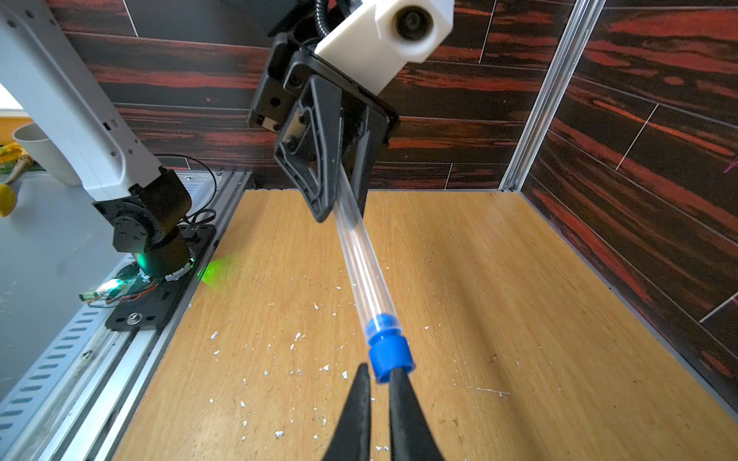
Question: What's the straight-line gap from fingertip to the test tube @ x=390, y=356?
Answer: The test tube @ x=390, y=356 lies roughly 0.012 meters from the fingertips.

